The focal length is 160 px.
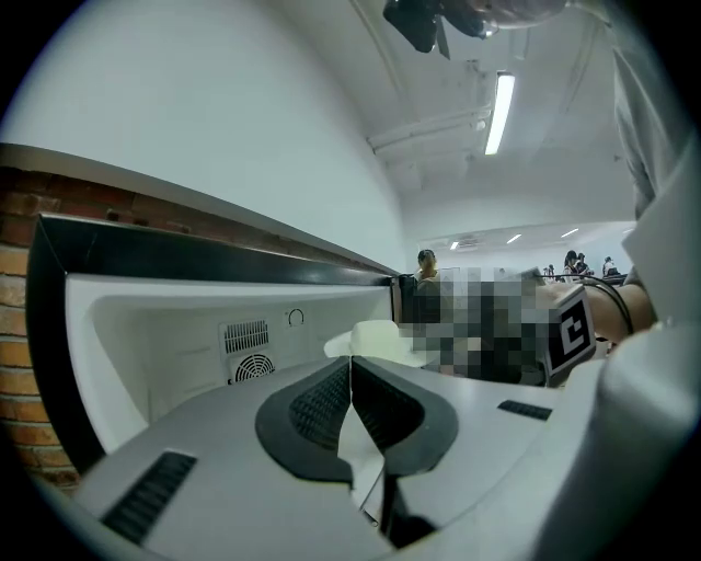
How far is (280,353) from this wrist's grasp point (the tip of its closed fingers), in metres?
0.277

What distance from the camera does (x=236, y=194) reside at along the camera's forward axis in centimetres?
32.7

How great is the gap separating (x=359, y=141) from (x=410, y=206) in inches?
80.07

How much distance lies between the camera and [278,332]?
32.1 centimetres

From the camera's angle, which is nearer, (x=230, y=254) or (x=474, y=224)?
(x=230, y=254)

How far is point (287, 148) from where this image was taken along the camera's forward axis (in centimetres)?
47.8

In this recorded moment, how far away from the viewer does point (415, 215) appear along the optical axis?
2904mm

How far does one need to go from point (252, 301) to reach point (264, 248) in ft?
1.693

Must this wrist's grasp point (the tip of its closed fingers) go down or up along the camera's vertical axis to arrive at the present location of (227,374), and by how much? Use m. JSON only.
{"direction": "down", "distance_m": 0.104}

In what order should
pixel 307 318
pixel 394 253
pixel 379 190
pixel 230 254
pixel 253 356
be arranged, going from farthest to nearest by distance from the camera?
pixel 394 253, pixel 379 190, pixel 307 318, pixel 253 356, pixel 230 254

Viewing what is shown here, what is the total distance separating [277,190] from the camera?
1.470ft

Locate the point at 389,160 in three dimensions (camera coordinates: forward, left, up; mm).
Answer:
(2085, -578, 1736)

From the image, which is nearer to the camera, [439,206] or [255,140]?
[255,140]

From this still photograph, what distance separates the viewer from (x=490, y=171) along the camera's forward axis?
216.4cm

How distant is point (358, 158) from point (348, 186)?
45.2cm

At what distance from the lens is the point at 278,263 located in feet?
0.344

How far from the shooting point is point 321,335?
1.289ft

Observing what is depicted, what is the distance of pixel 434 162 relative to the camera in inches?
87.45

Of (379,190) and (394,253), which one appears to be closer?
(379,190)

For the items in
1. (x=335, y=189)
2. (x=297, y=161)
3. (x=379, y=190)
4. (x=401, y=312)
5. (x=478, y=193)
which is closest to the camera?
(x=401, y=312)

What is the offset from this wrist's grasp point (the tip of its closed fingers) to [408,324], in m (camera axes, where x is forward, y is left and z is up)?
(0.213, -0.112, -0.041)

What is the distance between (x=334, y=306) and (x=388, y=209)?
1.752m

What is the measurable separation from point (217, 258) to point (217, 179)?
0.380m

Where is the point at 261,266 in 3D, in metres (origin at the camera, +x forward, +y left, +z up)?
(0.093, 0.053, 0.007)

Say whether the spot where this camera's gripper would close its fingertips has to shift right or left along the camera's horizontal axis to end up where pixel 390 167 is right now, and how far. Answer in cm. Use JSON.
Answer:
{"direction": "right", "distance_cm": 61.2}

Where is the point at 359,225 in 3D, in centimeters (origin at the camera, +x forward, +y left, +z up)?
(102.0, -6.4, 34.3)

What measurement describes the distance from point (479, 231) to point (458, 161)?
1261 mm
